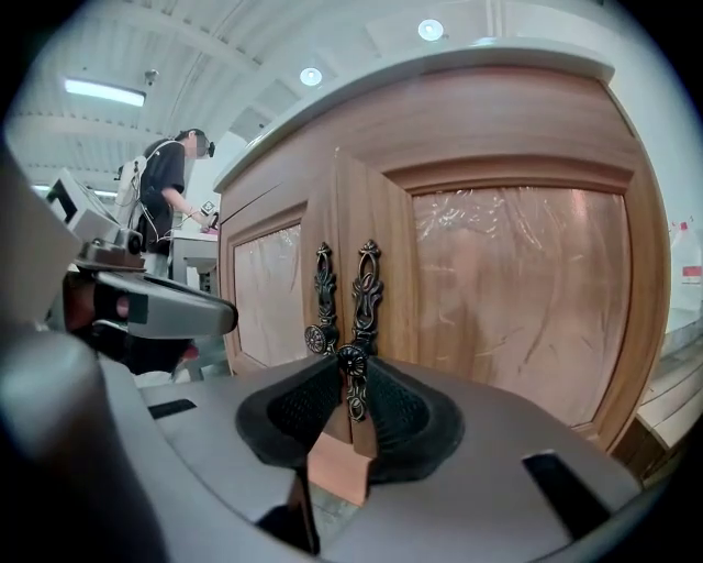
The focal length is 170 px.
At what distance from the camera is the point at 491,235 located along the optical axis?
0.318ft

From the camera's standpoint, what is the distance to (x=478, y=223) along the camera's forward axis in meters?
0.100

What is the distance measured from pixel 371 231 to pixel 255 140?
0.787 ft

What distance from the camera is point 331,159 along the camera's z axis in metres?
0.145

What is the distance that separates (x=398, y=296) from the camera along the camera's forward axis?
4.35 inches

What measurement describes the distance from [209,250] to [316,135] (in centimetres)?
81.2

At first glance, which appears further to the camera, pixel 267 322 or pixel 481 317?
pixel 267 322

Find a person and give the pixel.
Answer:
(164, 180)

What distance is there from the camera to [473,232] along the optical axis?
10.1cm

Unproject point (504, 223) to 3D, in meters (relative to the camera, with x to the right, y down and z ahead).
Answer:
(0.109, -0.037, 0.092)

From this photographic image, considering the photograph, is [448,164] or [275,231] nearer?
[448,164]

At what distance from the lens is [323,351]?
0.383ft

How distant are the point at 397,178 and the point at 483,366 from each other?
0.522 ft

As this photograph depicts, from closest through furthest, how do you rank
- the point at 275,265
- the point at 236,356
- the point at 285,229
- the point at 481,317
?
the point at 481,317, the point at 285,229, the point at 275,265, the point at 236,356

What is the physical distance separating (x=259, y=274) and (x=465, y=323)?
0.777 feet

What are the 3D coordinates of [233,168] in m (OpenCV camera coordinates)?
(-0.207, -0.184, 0.221)

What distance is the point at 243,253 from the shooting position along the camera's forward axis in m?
0.232

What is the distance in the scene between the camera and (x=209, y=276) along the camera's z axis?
1048mm
